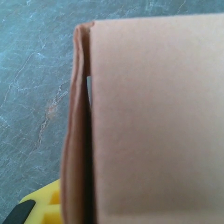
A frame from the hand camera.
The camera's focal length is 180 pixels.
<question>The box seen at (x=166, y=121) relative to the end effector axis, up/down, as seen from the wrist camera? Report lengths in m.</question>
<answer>up 0.041</answer>
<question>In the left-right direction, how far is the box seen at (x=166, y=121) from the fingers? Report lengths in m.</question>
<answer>right 0.024</answer>
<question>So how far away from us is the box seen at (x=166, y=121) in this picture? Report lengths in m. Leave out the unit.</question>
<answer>0.064</answer>
